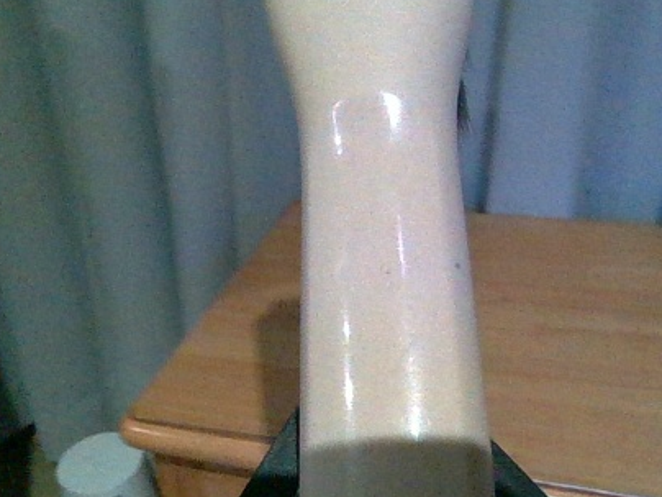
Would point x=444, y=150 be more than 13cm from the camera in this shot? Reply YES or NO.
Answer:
NO.
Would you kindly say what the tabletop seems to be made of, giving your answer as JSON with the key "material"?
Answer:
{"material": "wood"}
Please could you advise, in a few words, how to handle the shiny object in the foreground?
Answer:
Gently, with a steady grip.
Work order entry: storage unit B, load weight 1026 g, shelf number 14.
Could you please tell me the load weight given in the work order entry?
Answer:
The load weight is 1026 g.
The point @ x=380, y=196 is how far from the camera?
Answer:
8.5cm from the camera.
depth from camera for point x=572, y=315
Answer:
About 53.8cm.
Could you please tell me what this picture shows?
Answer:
A glossy cream-coloured object with a narrow body and a flared top is seen close up in front of a wooden table, with blue-grey curtains behind it and a pale cylindrical object at the lower left.
